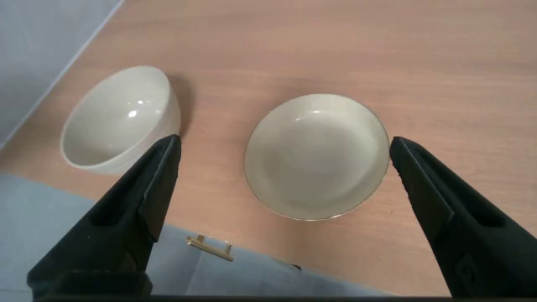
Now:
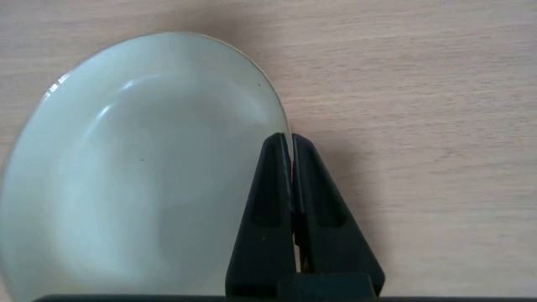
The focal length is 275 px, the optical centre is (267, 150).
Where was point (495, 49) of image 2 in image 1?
[527, 127]
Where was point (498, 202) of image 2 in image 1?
[508, 205]
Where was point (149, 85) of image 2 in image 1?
[318, 112]
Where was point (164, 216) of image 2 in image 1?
[312, 176]
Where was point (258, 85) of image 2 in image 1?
[379, 120]
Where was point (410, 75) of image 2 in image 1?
[467, 133]
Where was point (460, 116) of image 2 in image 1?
[494, 158]
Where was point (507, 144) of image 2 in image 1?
[521, 178]
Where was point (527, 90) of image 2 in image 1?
out of view
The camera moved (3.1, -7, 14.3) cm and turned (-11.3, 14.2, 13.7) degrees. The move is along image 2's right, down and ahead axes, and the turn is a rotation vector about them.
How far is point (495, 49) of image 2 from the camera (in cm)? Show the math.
Same point in image 1: (527, 127)
Lens distortion: small
Corrected for the turn = (527, 127) rotated by (11.3, -14.2, -13.7) degrees = (414, 33)
Parallax in x = 414 - 495 = -81 px
Pixels from centre = 414 - 267 = 147 px
Depth = (focal length · move right - pixels from centre · move ahead) / parallax = (275 · 3.1 - 147 · 14.3) / (-81) = (852.5 - 2102.1) / (-81) = -1249.6 / (-81) = 15.4 cm
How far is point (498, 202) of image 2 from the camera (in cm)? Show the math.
Same point in image 1: (508, 205)
Lens distortion: small
Corrected for the turn = (508, 205) rotated by (11.3, -14.2, -13.7) degrees = (407, 104)
Parallax in y = 104 - 202 = -98 px
Pixels from centre = 104 - 150 = -46 px
Depth = (focal length · move down - pixels from centre · move ahead) / parallax = (275 · (-7) - (-46) · 14.3) / (-98) = (-1925 - (-657.8)) / (-98) = -1267.2 / (-98) = 12.9 cm
